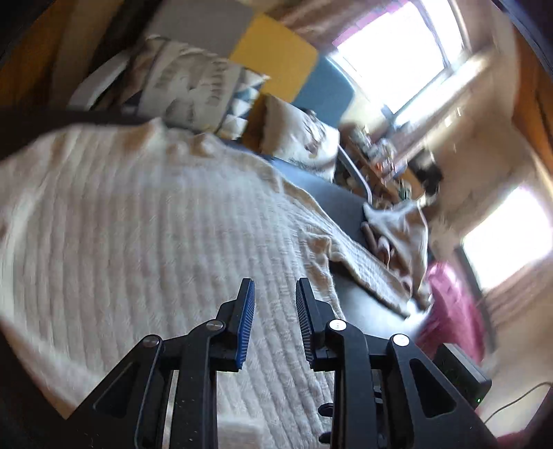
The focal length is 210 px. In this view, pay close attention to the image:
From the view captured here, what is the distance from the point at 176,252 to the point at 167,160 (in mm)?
130

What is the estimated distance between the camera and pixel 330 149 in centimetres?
100.1

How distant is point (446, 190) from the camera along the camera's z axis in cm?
191.2

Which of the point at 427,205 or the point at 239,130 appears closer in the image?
the point at 239,130

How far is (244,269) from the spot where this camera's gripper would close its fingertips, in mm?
100

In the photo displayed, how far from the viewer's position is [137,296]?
0.479ft

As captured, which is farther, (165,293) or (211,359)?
(165,293)

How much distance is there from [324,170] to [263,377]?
1.011 metres

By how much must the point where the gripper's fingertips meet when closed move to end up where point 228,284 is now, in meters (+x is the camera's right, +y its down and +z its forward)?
(-0.044, 0.020, 0.074)

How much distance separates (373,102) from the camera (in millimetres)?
1327

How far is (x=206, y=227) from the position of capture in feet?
0.741

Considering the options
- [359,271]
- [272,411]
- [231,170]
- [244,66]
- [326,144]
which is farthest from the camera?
[326,144]

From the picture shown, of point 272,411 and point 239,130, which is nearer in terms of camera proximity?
point 272,411

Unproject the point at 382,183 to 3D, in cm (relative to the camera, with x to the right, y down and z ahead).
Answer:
(75.6, -31.5, 130.7)

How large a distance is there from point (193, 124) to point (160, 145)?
0.482m

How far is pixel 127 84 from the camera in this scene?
43.9 cm

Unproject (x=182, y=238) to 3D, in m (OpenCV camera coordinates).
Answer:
(-0.092, 0.009, 0.202)

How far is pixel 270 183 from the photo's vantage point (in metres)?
0.347

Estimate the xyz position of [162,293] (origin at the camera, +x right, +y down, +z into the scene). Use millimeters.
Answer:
(-97, 56, 161)

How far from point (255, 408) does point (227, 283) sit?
0.128 meters

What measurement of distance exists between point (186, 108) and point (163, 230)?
0.590 meters

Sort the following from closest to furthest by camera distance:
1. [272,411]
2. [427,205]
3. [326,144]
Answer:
[272,411] < [326,144] < [427,205]

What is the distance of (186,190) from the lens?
0.233 metres

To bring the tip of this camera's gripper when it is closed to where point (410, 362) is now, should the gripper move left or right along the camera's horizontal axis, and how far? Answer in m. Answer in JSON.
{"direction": "right", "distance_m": 0.050}

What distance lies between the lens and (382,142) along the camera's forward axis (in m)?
1.474

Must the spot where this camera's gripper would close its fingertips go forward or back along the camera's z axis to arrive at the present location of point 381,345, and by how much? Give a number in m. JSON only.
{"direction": "back", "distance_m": 0.063}

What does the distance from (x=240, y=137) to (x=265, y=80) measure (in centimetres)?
27.5
